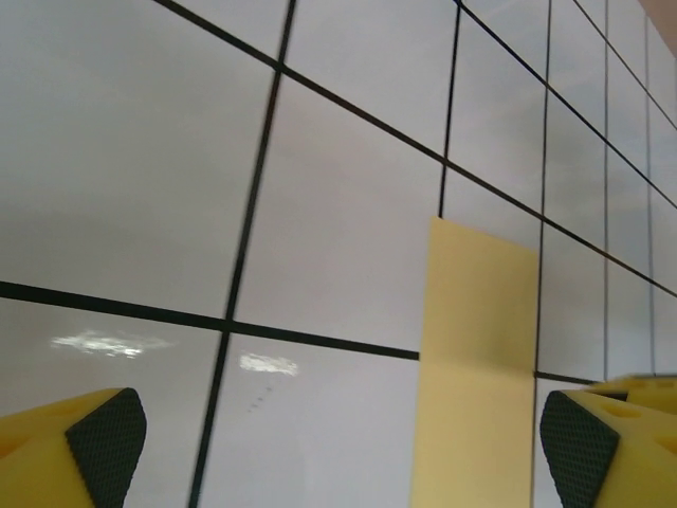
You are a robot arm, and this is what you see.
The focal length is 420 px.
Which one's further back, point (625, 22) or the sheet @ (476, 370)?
Point (625, 22)

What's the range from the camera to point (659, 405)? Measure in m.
0.179 m

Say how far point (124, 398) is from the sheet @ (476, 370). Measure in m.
0.178 m

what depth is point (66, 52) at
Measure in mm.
119 mm

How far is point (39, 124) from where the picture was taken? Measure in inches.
4.5 in

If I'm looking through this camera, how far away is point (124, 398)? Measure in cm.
8.8 cm

